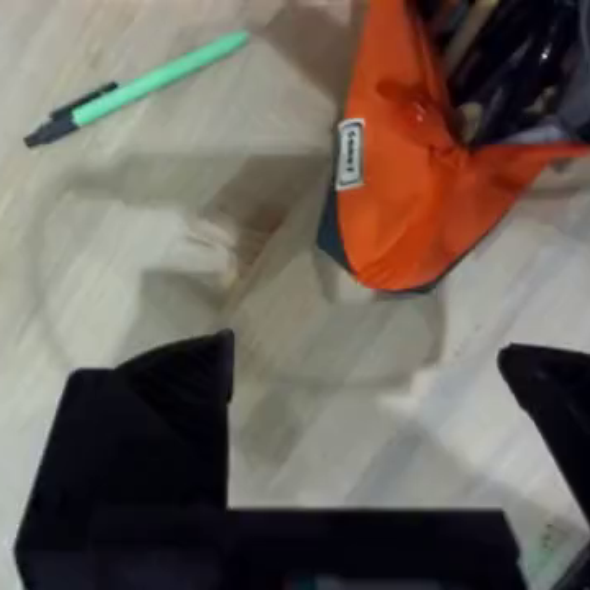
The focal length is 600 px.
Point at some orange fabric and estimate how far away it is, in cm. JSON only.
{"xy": [438, 194], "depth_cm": 28.1}
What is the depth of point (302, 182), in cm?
36.5
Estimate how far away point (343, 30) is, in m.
0.355
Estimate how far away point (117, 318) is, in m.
0.374
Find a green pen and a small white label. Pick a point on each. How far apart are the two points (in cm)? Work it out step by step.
Green pen: pixel (113, 95), depth ≈ 35.1 cm
Small white label: pixel (349, 128), depth ≈ 32.5 cm
Gap in the image plane ≈ 13.6 cm
Depth gap = 35.1 - 32.5 = 2.6 cm
Total distance = √(gap in the image plane² + depth gap²) = √(13.6² + 2.6²) = 13.8 cm
